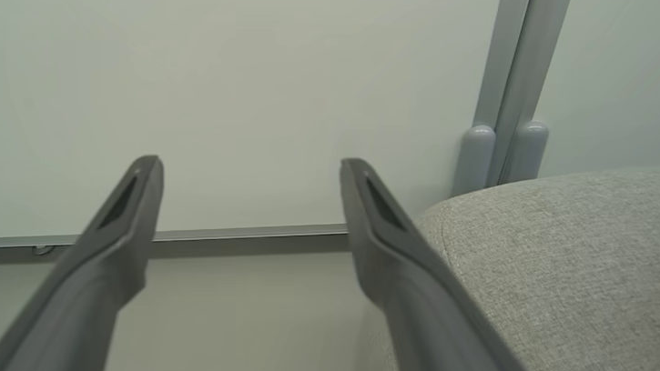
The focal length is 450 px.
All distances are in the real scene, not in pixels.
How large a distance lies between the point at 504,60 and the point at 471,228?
31.4cm

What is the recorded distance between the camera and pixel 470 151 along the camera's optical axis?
61.2cm

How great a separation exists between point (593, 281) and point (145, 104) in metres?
0.46

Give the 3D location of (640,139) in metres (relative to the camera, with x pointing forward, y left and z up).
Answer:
(0.653, -0.396, 0.063)

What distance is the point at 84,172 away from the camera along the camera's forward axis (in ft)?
1.82

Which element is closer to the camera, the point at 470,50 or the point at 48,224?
the point at 470,50

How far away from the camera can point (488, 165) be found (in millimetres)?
628

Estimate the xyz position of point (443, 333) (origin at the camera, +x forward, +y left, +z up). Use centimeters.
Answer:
(7.3, -1.6, -2.2)

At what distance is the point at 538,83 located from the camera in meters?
0.58

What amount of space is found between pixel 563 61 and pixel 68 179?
64.0 cm

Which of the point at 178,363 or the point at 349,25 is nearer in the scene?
the point at 349,25

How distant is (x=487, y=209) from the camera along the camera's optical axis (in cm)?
33.2

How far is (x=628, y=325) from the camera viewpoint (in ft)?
0.80

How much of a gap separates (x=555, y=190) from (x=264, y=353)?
406 millimetres

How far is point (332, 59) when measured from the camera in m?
0.52

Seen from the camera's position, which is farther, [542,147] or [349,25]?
[542,147]

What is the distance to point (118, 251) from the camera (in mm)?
78
